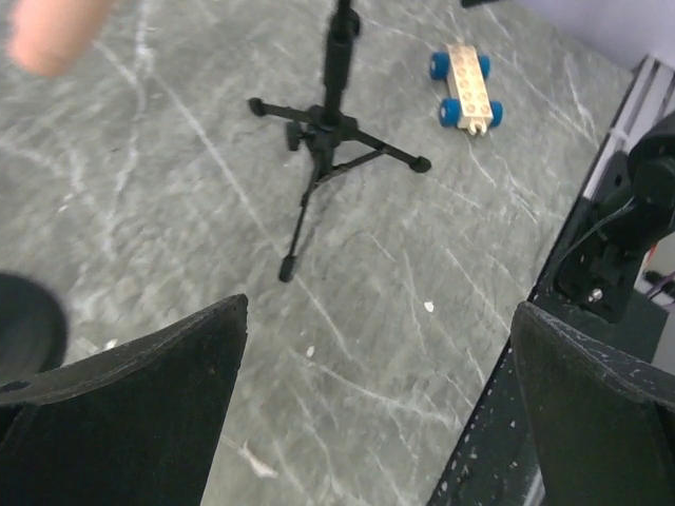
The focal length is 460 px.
How far must I push the gripper forward so the fingertips line up with the tripod at x=321, y=127 in mm? Digits only.
Answer: 203
Test item: indicate whether the tripod at x=321, y=127 is located left or right of the gripper.
Answer: left
